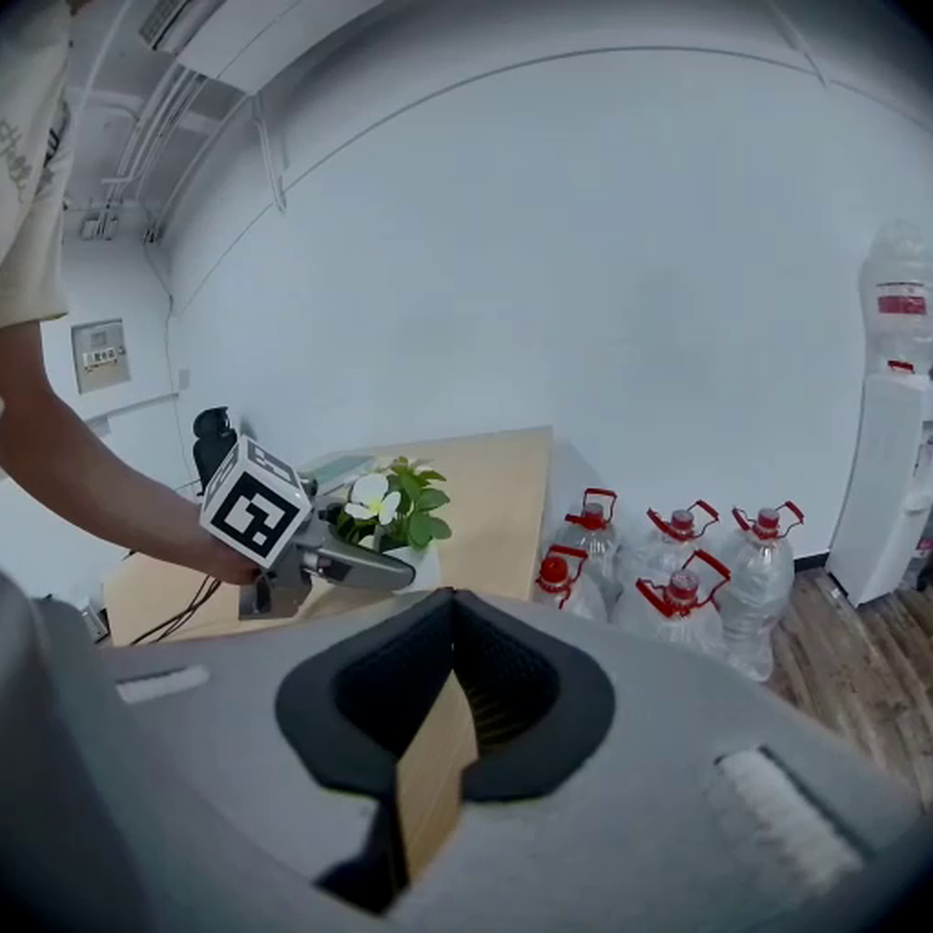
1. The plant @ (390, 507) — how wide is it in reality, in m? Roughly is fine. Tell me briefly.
To grasp the plant @ (390, 507), the gripper must open about 0.10m.
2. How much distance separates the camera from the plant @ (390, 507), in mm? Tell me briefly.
The camera is separated from the plant @ (390, 507) by 245mm.
